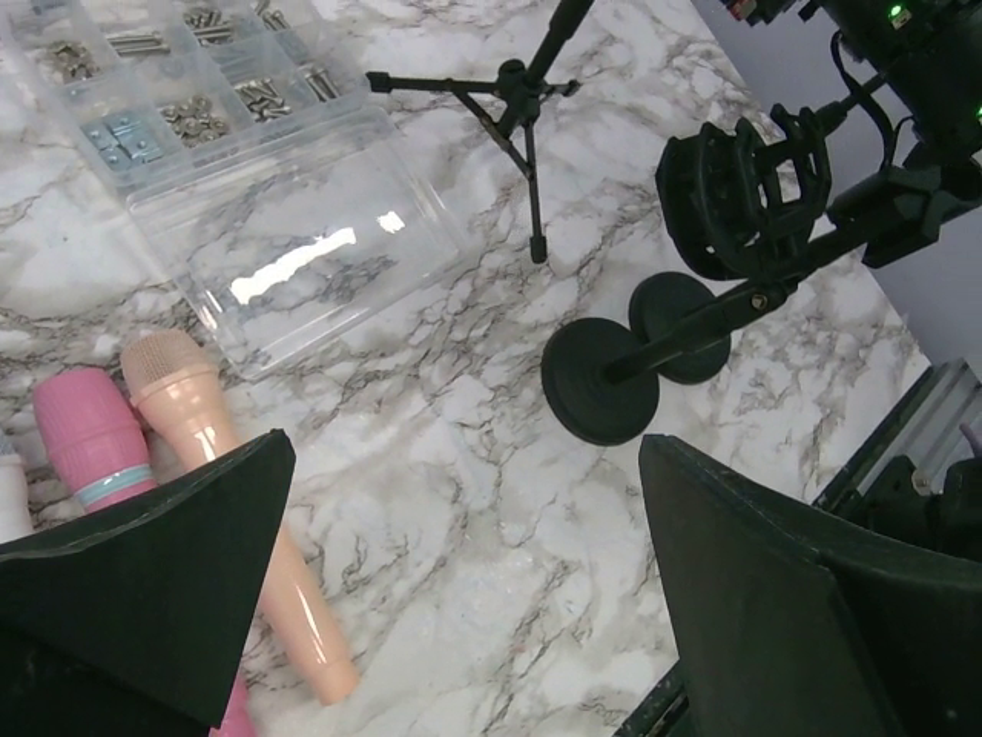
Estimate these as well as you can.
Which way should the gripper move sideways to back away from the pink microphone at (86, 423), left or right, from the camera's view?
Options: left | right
right

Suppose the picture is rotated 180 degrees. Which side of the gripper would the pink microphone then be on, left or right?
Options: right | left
right

